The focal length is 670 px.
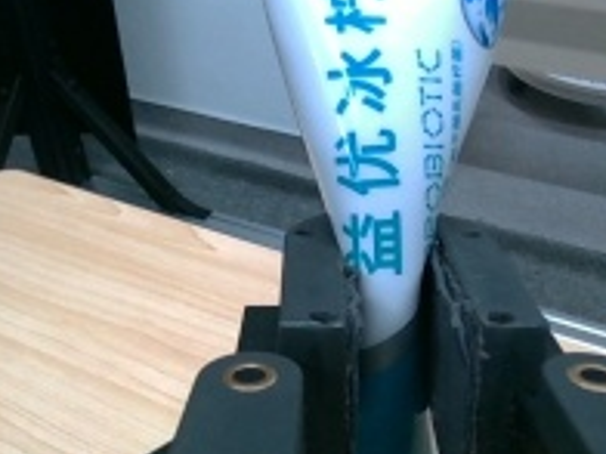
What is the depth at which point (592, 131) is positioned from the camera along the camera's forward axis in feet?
5.505

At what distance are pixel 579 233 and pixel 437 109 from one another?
4.589 ft

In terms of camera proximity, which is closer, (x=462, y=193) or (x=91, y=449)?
(x=91, y=449)

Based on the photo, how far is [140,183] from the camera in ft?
4.826

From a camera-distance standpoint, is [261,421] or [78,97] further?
[78,97]

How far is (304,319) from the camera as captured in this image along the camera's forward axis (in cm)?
7.7

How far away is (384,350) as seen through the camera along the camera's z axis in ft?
0.301

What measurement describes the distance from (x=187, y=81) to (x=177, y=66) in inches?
1.67

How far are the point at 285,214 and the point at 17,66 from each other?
62.2 cm

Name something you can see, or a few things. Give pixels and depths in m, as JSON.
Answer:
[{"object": "white toothpaste tube", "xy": [388, 60], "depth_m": 0.084}]

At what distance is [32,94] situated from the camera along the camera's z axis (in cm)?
139.4

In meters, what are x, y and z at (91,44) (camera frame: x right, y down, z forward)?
(-0.417, -0.360, 1.339)

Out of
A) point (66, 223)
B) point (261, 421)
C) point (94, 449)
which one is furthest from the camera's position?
point (66, 223)

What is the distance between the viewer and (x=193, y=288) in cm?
42.2

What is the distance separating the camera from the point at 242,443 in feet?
0.199

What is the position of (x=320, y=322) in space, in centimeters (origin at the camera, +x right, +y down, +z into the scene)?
(0.2, 1.1, 7.6)

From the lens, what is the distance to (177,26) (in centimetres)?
157.6
